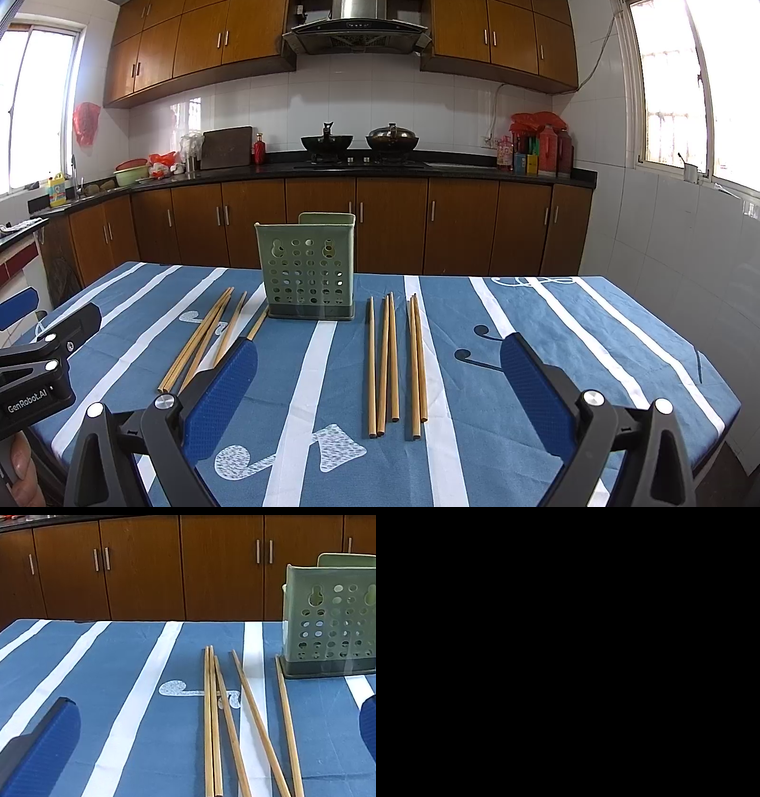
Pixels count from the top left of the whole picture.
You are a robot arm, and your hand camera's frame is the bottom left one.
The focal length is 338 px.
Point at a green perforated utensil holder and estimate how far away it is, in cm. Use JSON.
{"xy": [338, 617], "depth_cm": 38.2}
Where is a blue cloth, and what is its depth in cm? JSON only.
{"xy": [114, 688], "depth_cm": 39.9}
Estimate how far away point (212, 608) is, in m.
1.637
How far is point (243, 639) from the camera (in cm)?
51.7
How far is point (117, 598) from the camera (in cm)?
161.7
